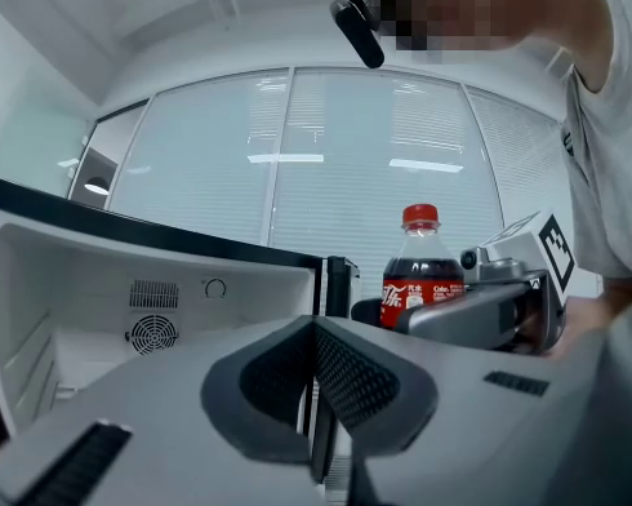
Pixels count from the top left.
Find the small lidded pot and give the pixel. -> I can't see the small lidded pot here.
